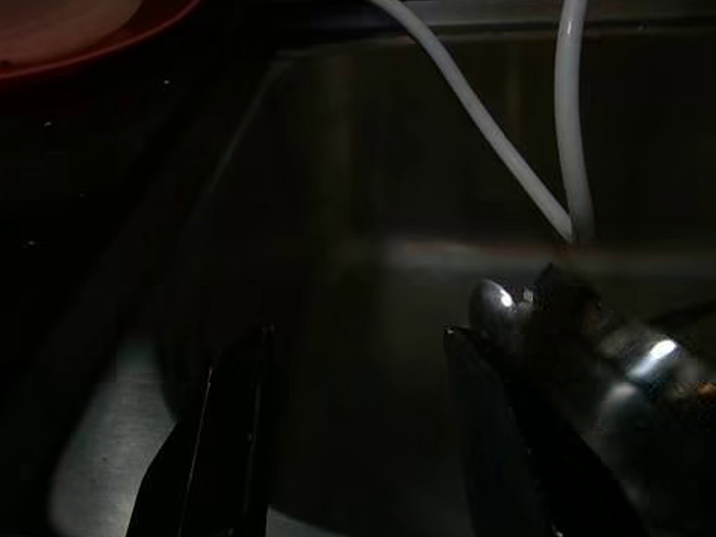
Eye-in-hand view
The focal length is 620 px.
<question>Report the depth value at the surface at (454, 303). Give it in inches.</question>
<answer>18.8</answer>
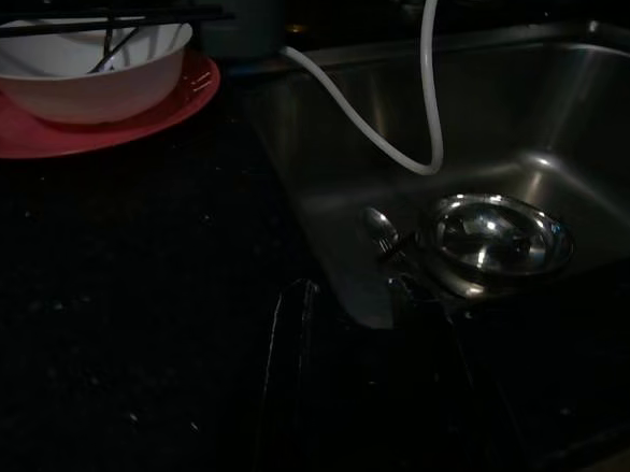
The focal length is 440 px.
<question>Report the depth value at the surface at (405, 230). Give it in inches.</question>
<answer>23.2</answer>
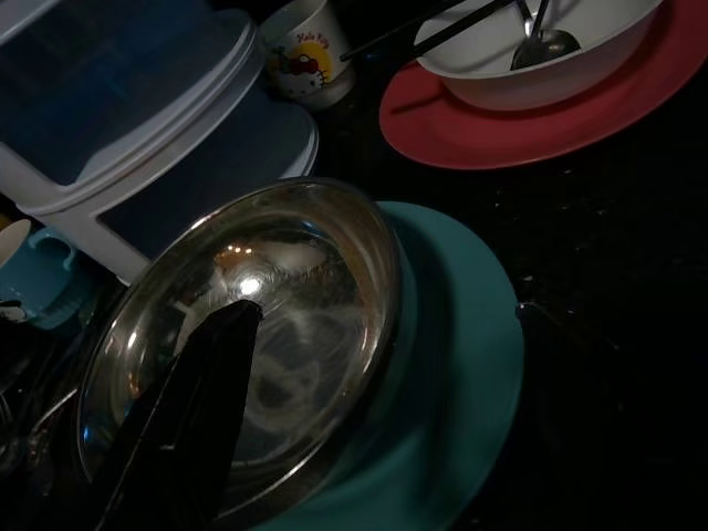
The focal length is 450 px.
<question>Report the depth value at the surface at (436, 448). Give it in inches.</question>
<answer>7.4</answer>
